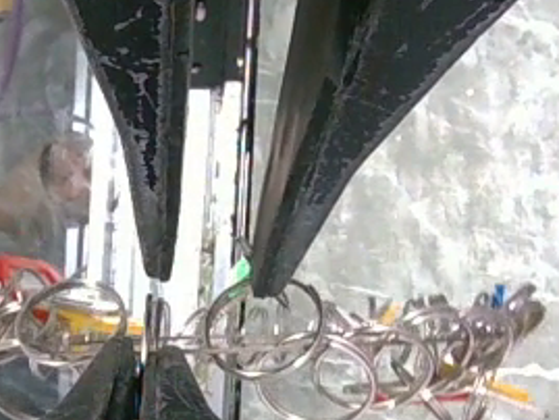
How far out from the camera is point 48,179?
504mm

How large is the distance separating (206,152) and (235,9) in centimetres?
8.4

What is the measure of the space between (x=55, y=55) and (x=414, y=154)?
228 mm

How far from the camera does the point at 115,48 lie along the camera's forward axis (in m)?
0.098

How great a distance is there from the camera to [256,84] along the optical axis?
0.482m

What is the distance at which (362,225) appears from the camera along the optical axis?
467mm

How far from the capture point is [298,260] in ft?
0.447

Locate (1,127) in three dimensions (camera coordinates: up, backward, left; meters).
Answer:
(0.053, -0.511, 0.179)

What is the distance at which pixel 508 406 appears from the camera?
0.449 metres

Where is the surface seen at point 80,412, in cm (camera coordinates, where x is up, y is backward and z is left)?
(-2.7, -10.5, 2.6)

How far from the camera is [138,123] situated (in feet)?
0.357

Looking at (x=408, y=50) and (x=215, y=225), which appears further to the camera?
(x=215, y=225)

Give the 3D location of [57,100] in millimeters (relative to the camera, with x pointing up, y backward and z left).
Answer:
(69, -505, 140)

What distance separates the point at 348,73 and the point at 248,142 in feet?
1.248

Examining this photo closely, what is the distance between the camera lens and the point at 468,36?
0.311 ft

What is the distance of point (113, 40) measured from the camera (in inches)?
3.80

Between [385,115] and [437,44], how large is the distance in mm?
13

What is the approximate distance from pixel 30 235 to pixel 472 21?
17.70 inches

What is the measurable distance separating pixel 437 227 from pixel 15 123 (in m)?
0.266
